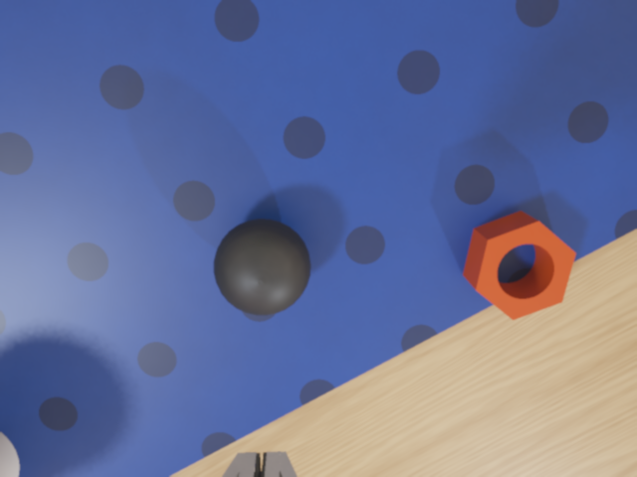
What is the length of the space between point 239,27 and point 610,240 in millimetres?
188

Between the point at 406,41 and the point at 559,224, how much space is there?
106mm

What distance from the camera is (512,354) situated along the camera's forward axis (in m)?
0.29

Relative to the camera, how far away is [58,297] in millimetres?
273

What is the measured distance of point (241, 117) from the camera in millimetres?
256

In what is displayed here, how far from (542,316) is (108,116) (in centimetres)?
21.4

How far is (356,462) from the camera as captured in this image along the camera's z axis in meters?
0.30

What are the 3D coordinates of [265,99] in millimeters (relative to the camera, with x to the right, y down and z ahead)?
(-22, -58, 255)

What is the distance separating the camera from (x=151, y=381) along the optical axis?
0.29 m

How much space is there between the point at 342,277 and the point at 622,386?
0.15 metres

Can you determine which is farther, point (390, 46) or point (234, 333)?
point (234, 333)

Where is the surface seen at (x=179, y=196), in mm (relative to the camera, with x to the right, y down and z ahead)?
(-60, -18, 264)

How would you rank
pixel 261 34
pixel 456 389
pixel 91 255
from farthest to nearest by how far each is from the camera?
1. pixel 456 389
2. pixel 91 255
3. pixel 261 34

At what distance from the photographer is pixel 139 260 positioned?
270 millimetres

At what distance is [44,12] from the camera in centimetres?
24.2

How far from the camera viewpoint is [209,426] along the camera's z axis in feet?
0.96

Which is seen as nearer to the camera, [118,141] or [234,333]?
[118,141]

